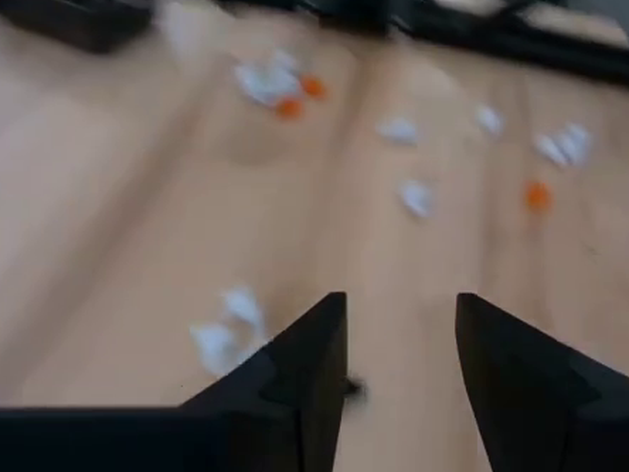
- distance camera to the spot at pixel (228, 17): 547 millimetres
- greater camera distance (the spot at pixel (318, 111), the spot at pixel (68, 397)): The spot at pixel (318, 111)
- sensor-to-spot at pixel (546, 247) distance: 348 millimetres
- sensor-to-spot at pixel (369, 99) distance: 461 millimetres
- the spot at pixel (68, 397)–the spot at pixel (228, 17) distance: 445 millimetres
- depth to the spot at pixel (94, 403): 261 millimetres
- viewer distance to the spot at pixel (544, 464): 63 millimetres
